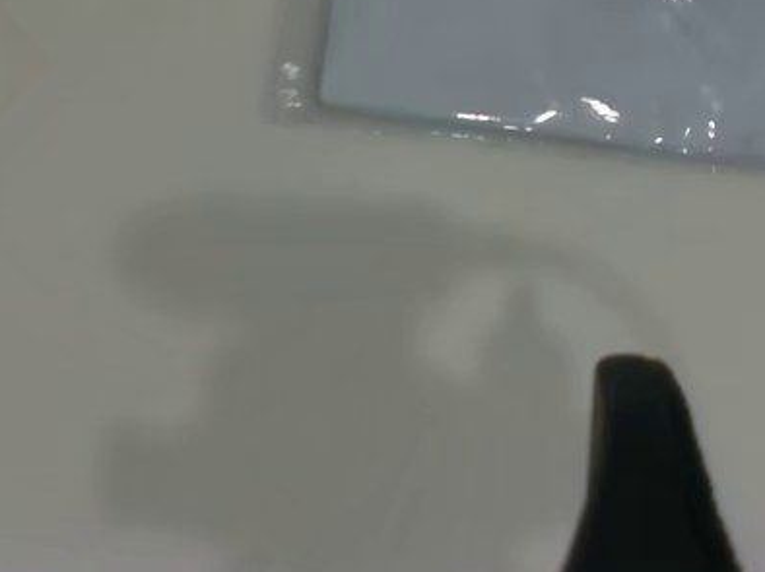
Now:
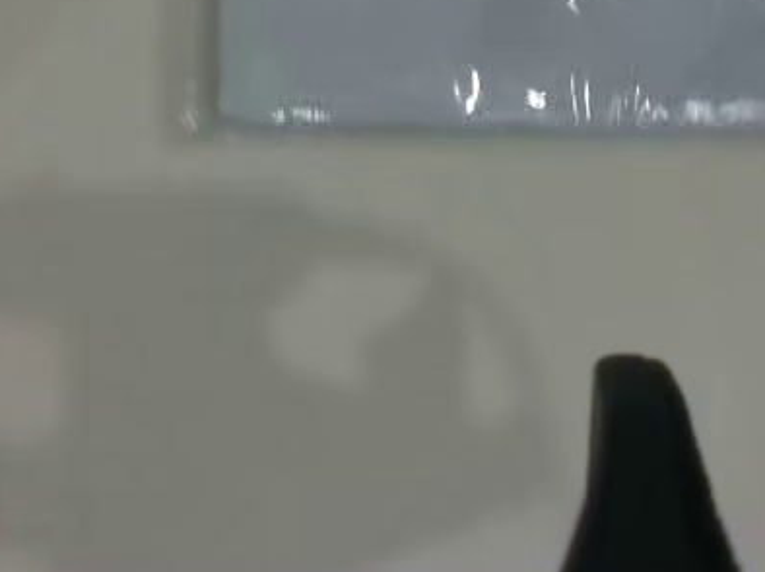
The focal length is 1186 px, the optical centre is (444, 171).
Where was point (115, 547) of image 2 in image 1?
[306, 497]
